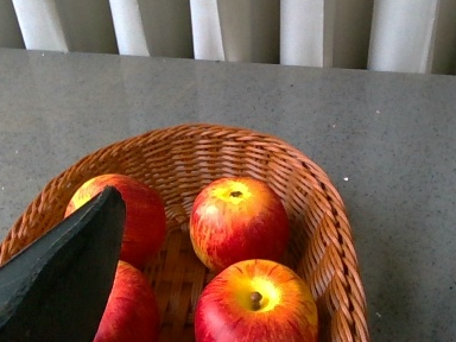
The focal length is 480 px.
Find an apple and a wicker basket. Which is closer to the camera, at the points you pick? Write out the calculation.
Apple: pixel (254, 322), depth ≈ 25.0 cm
Wicker basket: pixel (178, 159), depth ≈ 42.6 cm
Depths: 25.0 < 42.6
Closer to the camera: apple
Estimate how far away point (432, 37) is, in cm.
62.9
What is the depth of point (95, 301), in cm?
8.7
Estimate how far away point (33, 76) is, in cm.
66.5
